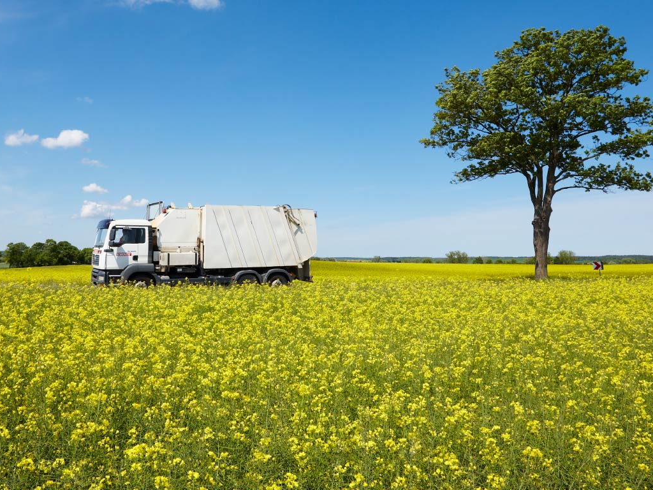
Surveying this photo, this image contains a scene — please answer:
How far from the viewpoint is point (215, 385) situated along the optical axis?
261 inches

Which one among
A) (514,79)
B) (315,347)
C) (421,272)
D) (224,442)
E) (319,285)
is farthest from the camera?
(421,272)

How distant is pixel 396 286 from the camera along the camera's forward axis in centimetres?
2015

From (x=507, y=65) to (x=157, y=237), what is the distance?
67.2 feet

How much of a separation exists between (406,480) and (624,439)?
2837mm

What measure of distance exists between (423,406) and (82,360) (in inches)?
193

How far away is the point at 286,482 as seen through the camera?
174 inches

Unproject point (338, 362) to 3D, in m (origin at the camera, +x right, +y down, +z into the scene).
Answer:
(0.15, 1.79, 7.74)

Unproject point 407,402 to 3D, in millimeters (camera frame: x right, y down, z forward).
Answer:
(999, 2000, 6514)

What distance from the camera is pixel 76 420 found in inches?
205

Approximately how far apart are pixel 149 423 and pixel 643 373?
768 cm

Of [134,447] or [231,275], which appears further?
[231,275]

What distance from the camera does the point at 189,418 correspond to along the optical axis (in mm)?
5636

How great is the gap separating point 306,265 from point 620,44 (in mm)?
20396

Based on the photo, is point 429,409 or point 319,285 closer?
point 429,409

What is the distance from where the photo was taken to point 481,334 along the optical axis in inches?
397

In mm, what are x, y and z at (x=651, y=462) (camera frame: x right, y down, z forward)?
(3159, 2136, 5250)

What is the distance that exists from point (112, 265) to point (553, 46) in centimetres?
2421

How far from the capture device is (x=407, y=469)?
4506mm

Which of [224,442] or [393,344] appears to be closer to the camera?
[224,442]

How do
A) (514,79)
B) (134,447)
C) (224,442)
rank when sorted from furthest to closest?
(514,79)
(224,442)
(134,447)

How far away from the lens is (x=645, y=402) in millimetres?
6940

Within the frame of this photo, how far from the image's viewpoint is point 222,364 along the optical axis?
743cm
